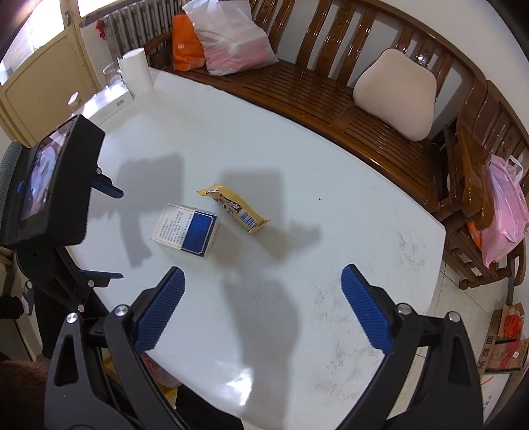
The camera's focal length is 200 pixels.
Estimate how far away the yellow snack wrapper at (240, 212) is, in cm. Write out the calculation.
True size ≈ 9.2 cm
Edges: (209, 187), (260, 227)
Apparent size = √((260 - 209)² + (227 - 187)²) = 65 px
Distance from the camera = focal length · true size / apparent size = 200 · 9.2 / 65 = 28.3 cm
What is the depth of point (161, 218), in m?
0.26
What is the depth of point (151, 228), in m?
0.28
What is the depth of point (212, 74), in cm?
77.8
